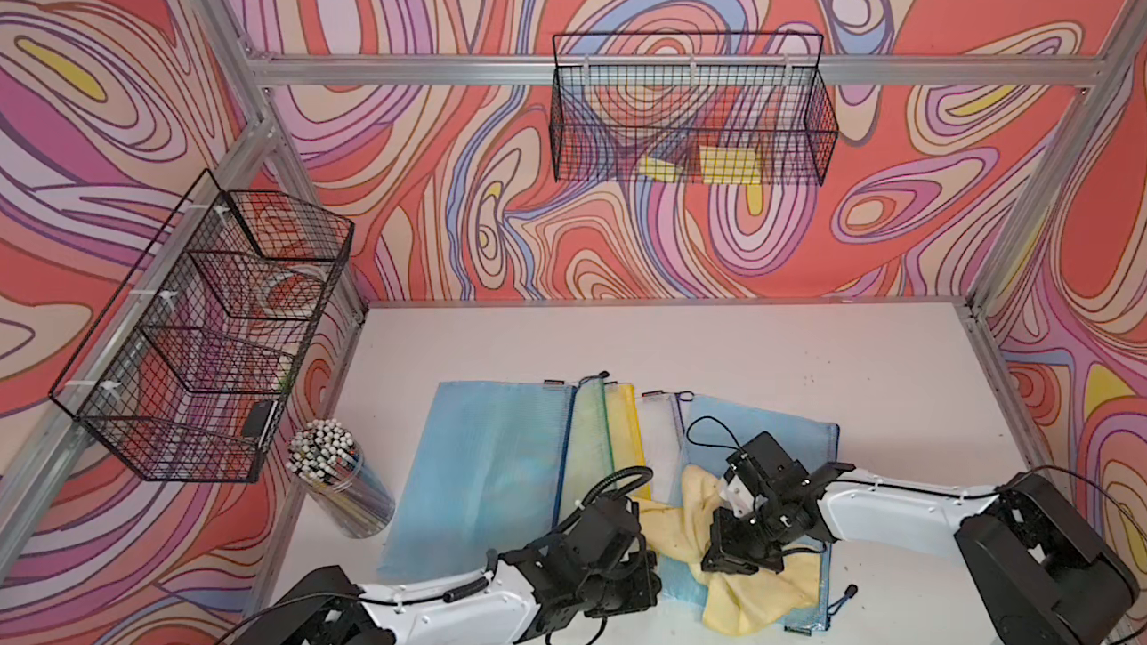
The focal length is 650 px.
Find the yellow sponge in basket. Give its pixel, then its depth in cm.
(731, 163), 93.2 cm
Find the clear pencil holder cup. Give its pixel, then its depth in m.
(326, 457), 0.809 m
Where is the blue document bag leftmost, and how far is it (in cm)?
(487, 465), 101.3 cm
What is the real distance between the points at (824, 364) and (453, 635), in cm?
80.1
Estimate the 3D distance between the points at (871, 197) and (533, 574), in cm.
83.9
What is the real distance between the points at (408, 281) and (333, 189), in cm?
22.0
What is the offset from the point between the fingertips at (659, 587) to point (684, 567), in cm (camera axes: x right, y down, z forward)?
3.5, -1.7, 3.3
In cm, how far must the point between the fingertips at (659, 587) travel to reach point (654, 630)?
5.6
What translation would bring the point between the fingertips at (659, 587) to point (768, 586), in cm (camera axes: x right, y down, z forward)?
13.9, -0.8, -2.1
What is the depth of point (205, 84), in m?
0.847
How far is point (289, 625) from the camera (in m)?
0.453
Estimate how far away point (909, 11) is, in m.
0.883
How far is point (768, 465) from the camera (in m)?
0.756
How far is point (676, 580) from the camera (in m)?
0.885
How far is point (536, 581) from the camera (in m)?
0.629
